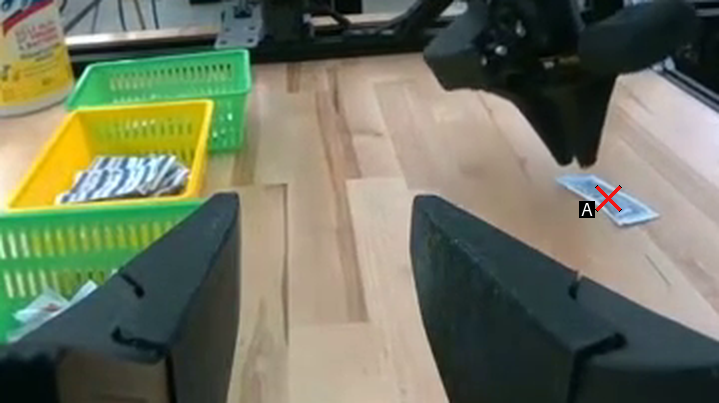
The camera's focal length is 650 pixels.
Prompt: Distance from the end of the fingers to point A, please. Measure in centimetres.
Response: 44.5

